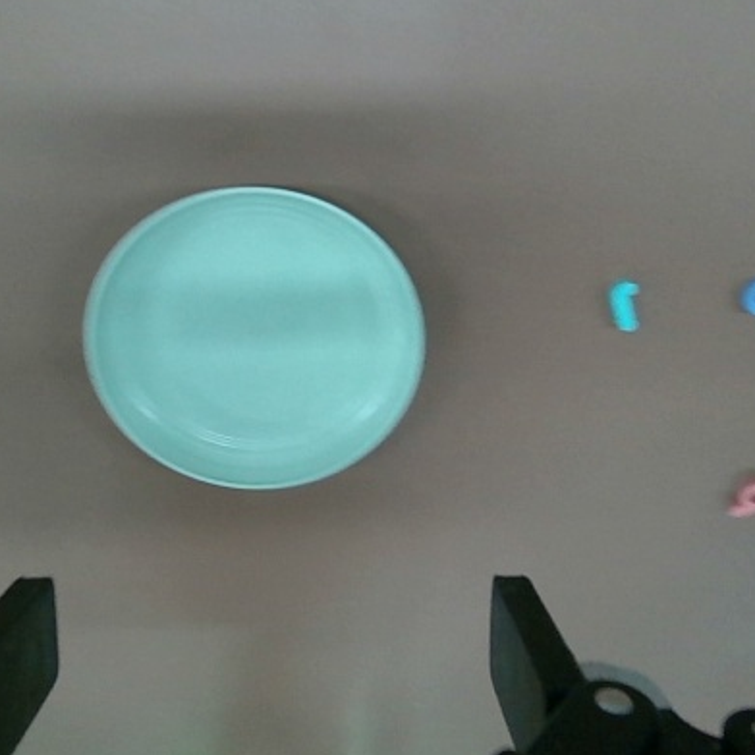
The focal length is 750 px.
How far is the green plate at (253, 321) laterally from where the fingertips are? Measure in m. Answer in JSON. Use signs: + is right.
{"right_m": -0.033}
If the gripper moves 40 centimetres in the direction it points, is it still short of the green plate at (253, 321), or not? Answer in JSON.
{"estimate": false}
